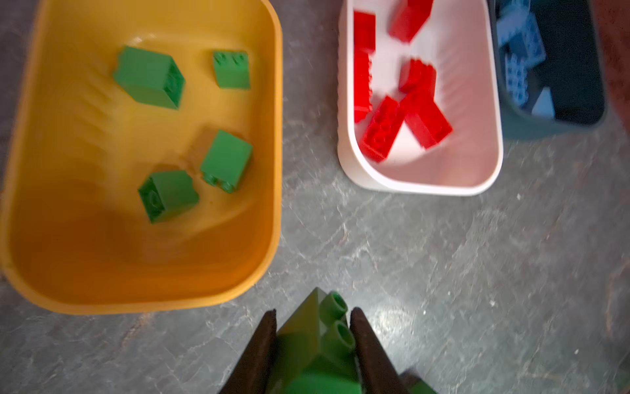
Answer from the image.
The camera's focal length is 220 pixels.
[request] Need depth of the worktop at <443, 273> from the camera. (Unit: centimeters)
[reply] ~26.0 cm
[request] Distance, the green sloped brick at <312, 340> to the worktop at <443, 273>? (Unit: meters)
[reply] ~0.248 m
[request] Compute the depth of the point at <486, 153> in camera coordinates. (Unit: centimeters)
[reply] ~22.8 cm
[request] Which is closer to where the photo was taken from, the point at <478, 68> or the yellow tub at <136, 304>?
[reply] The yellow tub at <136, 304>
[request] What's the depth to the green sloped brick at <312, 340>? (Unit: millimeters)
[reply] ~70 mm
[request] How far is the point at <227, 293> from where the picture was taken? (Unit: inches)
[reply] ~5.9 in
